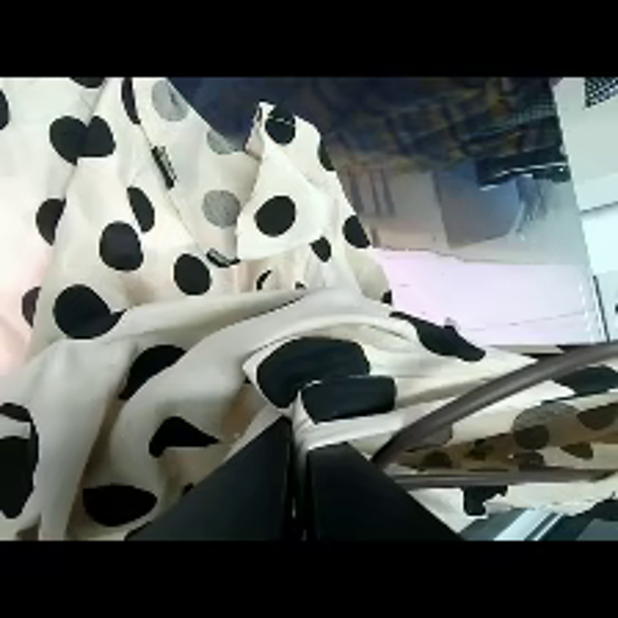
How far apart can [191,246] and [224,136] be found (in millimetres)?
90

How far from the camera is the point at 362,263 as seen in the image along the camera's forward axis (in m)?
0.557

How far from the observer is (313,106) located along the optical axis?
1.842 feet

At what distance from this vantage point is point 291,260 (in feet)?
1.620

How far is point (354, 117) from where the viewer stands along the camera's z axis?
1.989ft

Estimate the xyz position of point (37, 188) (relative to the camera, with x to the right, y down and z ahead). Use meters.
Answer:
(-0.137, -0.072, 0.360)

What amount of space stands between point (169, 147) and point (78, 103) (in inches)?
2.56

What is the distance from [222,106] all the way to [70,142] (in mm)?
133

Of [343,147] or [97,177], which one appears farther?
[343,147]

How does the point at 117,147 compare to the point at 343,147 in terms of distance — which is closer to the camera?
the point at 117,147

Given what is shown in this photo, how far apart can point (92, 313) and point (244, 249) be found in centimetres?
13.0

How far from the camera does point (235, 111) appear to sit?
0.484m

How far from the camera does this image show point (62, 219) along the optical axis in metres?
0.363

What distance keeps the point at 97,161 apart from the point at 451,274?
0.441 meters

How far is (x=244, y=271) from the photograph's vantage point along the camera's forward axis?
466mm

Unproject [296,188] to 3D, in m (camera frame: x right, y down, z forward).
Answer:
(0.006, -0.095, 0.476)

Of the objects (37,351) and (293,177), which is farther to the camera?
(293,177)

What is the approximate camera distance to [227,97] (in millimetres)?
480

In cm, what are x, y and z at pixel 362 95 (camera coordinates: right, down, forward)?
(7.0, -21.2, 62.0)

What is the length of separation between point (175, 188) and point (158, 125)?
42 millimetres

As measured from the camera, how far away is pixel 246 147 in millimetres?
470
